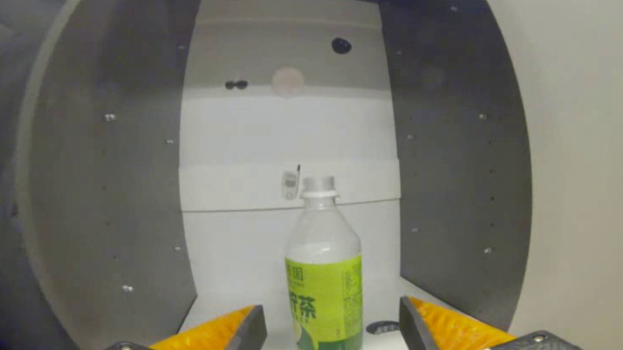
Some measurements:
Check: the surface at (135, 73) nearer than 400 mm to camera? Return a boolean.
true
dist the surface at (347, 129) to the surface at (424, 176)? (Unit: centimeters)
Looks like 15.2 cm.
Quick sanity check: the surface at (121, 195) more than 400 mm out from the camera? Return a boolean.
false
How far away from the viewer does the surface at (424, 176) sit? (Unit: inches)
14.2 in or so.
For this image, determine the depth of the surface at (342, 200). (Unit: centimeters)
Looks like 42.2 cm.
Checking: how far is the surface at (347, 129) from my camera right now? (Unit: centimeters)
That's 43.0 cm.
